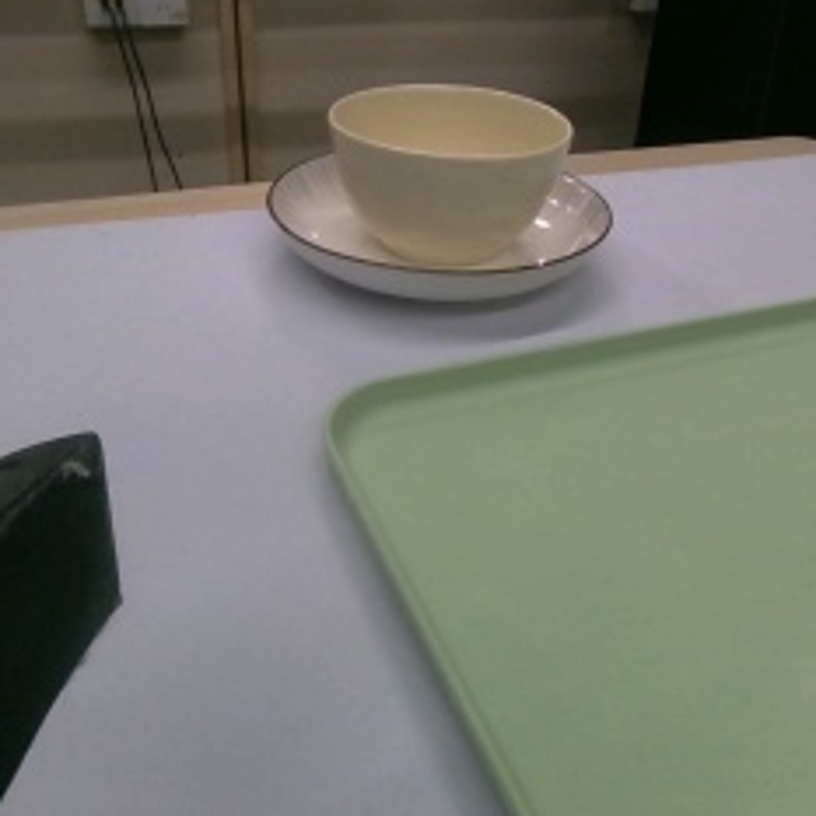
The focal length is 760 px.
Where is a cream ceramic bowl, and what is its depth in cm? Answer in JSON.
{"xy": [474, 162], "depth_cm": 33.3}
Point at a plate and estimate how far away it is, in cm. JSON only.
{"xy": [376, 278], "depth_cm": 34.6}
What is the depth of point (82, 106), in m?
1.389
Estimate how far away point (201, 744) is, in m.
0.188
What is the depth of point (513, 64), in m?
1.646
